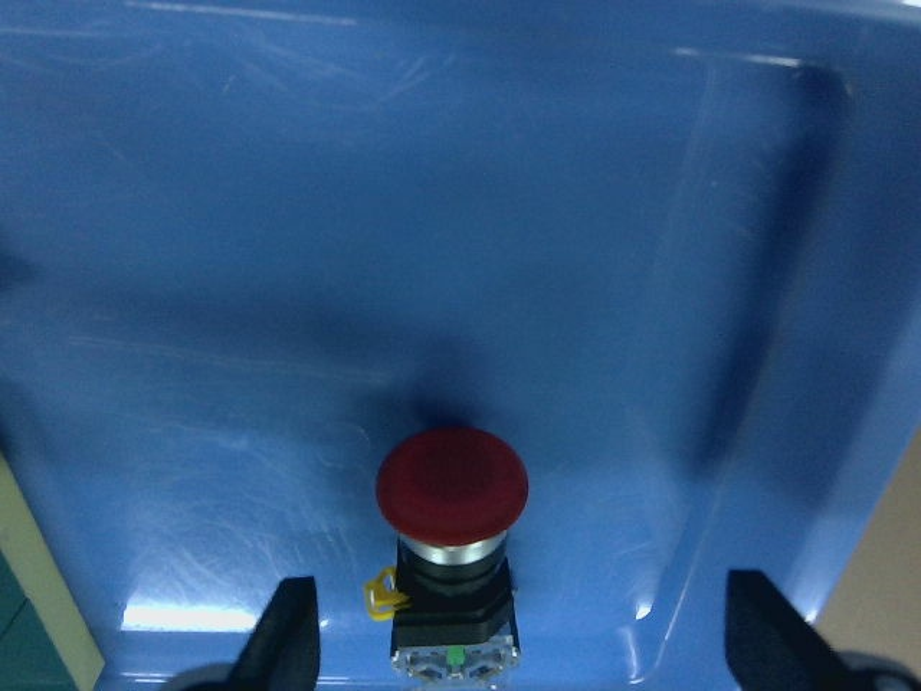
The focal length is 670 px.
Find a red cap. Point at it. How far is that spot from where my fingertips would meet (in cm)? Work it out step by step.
Where the fingertips would meet: at (516, 587), depth ≈ 16.0 cm
Red cap: at (452, 485), depth ≈ 16.8 cm
Forward = object depth − fingertip depth = 16.8 − 16.0 = 0.8 cm
Right of the fingertips ≈ -1.5 cm
Down from the fingertips ≈ -2.3 cm
Distance = √(forward² + right² + down²) = √(0.8² + (-1.5)² + (-2.3)²) = 2.9 cm
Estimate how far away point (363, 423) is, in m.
0.18
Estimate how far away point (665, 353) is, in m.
0.18
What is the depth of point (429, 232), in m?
0.16
